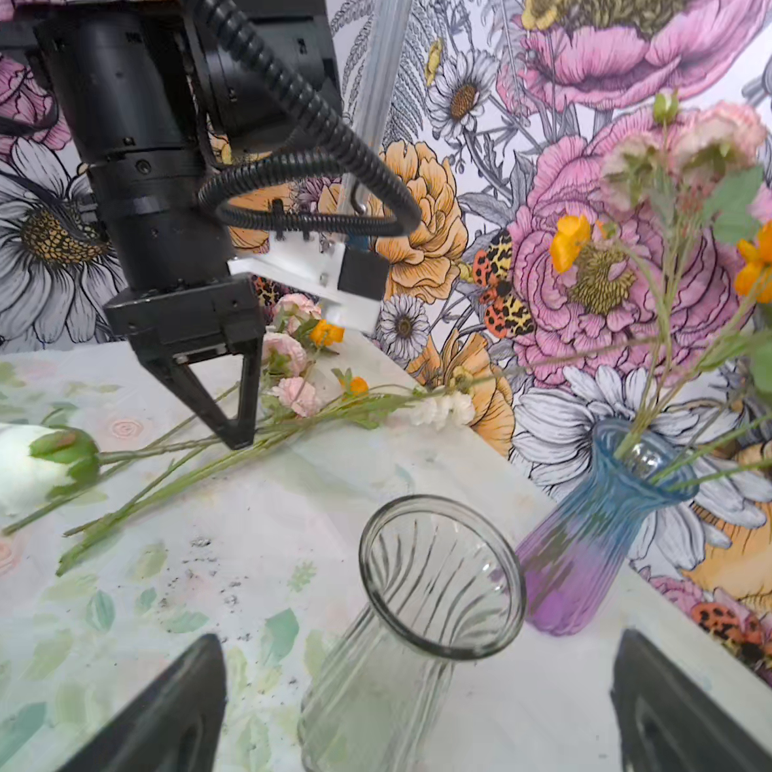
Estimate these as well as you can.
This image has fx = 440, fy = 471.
the purple vase near (572, 552) left/right from fingers ... 16.1 cm to the right
jaw tips to the purple vase near (572, 552) forward along the gripper's axis ... 27.5 cm
